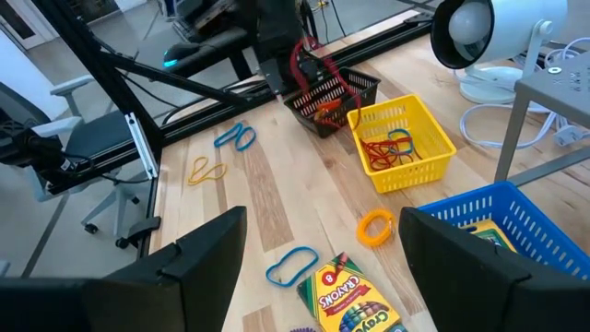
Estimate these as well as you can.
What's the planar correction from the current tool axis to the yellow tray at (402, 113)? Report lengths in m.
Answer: 0.166 right; 0.036 down
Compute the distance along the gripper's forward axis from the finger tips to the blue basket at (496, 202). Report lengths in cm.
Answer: 19.4
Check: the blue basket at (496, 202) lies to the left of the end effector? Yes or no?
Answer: No
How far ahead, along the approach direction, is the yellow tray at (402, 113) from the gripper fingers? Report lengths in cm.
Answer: 39.6
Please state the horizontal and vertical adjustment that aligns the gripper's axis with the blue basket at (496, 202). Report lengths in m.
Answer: 0.208 right; 0.094 down
